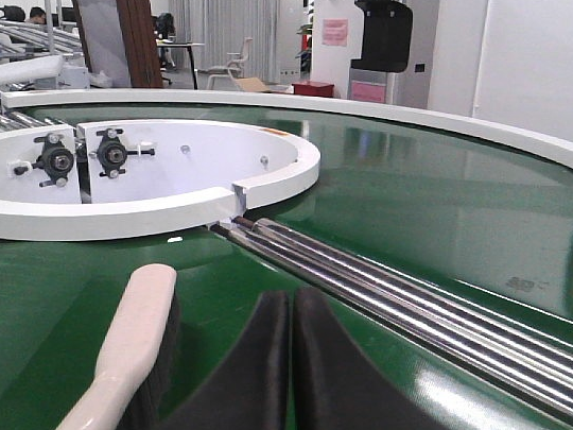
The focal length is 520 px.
The spot at pixel <202, 107> to the spot at pixel <438, 327>, how far? [centimetres] Round it.
128

The spot at pixel <208, 205> to the spot at pixel <205, 326>, how far? [centimetres] Round it.
23

The spot at pixel <536, 176> to the spot at pixel <347, 306>, how far? [centimetres] Round it.
62

Between the spot at pixel <347, 306> and the spot at pixel <536, 176>, what's closest to the camera?
spot at pixel <347, 306>

What depth does the camera see the spot at pixel <438, 327> at? [centimetres] Round it.
47

is the spot at pixel <214, 198> nearer to camera compared to the spot at pixel <205, 326>
Nope

How far does the spot at pixel <208, 205> lie from the point of view of this shot? [centimetres] Round it.
66

Camera distance of the spot at pixel <202, 107>? [centimetres] Round it.
161

